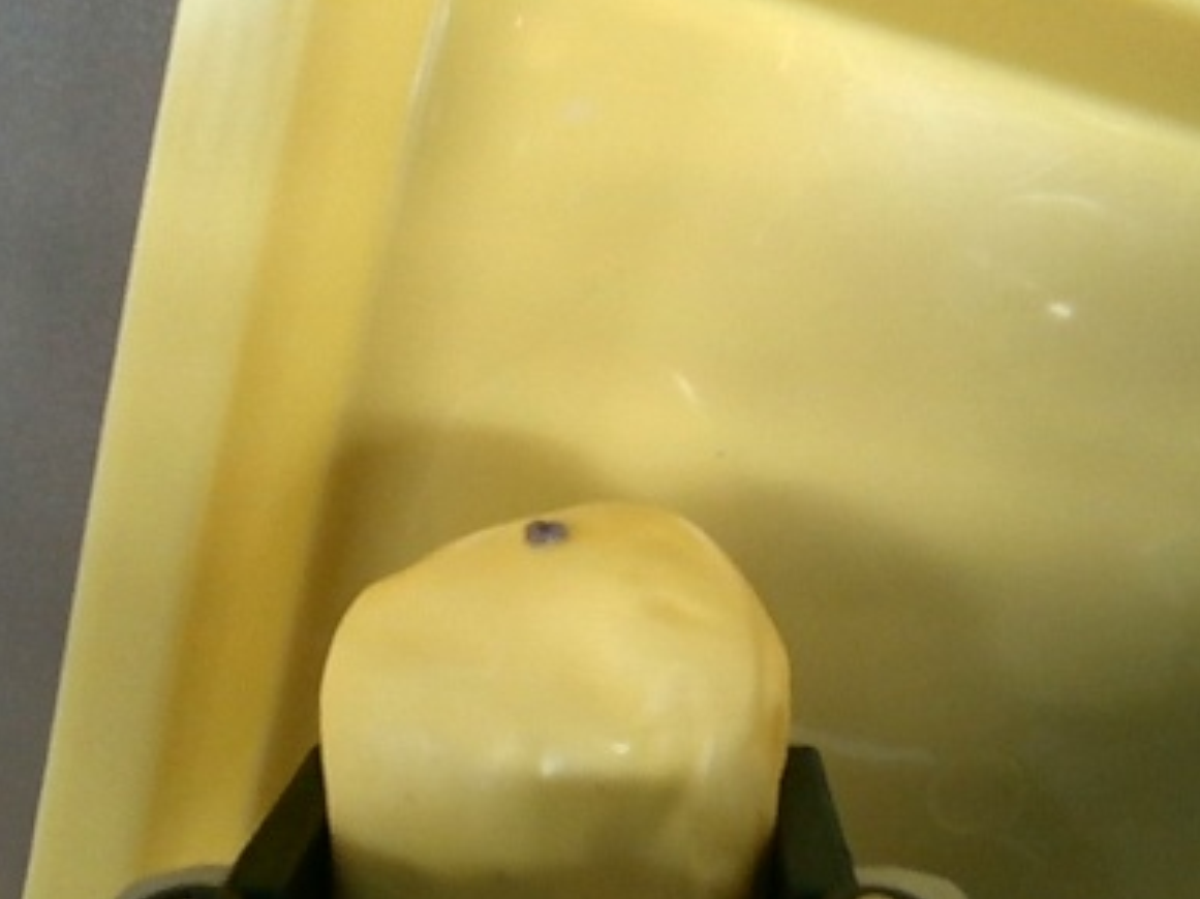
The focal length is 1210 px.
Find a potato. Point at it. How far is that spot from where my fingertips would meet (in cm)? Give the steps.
Where the fingertips would meet: at (563, 861), depth ≈ 16.4 cm
Potato: at (550, 795), depth ≈ 12.4 cm
Forward = object depth - fingertip depth = 12.4 - 16.4 = -4.0 cm
Right of the fingertips ≈ 0.1 cm
Down from the fingertips ≈ -2.2 cm
Straight-line distance = √(forward² + right² + down²) = √((-4.0)² + 0.1² + (-2.2)²) = 4.6 cm
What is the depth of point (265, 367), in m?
0.17
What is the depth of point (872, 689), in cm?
19.4
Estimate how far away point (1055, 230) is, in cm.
17.3
